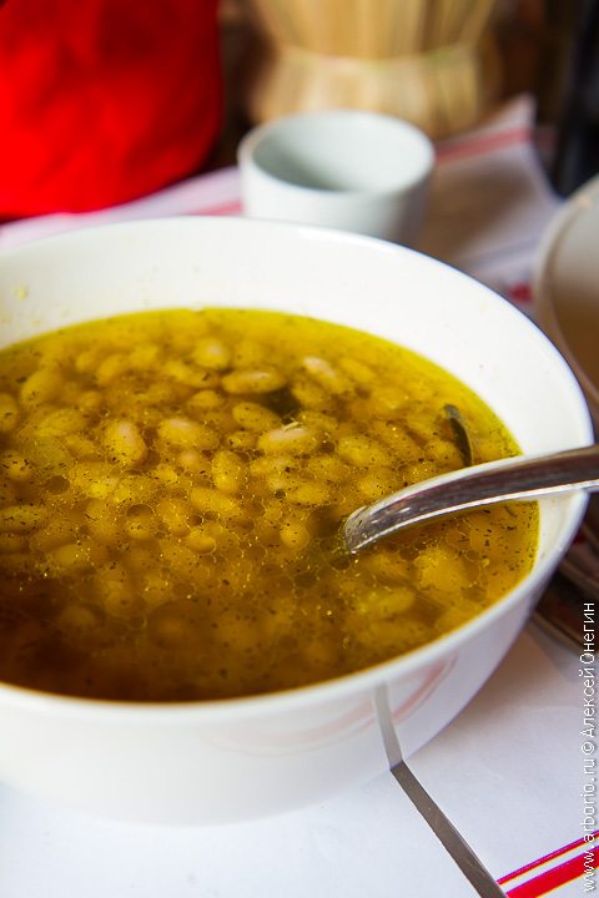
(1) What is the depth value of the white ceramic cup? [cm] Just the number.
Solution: 58.3
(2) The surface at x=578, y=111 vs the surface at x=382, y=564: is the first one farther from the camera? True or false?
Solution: True
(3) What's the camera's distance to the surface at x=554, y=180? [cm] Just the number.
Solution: 60.4
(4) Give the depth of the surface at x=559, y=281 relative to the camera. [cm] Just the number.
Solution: 51.8
